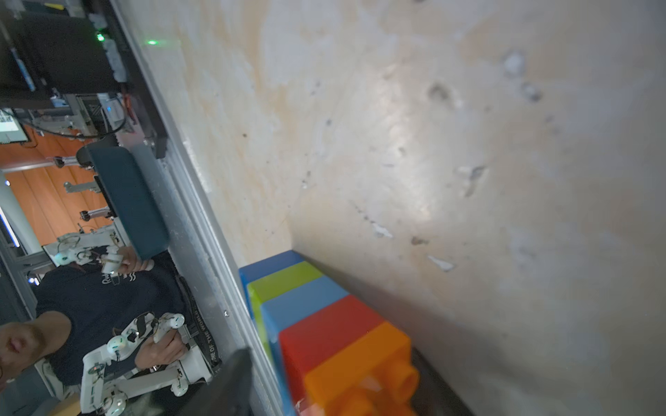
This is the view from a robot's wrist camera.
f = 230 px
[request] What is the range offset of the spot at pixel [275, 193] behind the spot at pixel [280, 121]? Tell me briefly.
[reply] Looks like 0.025 metres.
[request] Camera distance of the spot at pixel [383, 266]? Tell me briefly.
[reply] Roughly 0.089 metres from the viewpoint.
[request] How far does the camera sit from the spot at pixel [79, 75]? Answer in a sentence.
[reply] The depth is 0.245 metres.
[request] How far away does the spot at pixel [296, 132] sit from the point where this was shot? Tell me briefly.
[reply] Roughly 0.101 metres.
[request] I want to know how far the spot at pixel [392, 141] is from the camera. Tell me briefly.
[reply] Depth: 0.070 metres.
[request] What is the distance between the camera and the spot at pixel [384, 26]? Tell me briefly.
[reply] Estimated at 0.061 metres.
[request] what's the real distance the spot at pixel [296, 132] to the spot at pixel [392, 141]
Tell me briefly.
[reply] roughly 0.048 metres
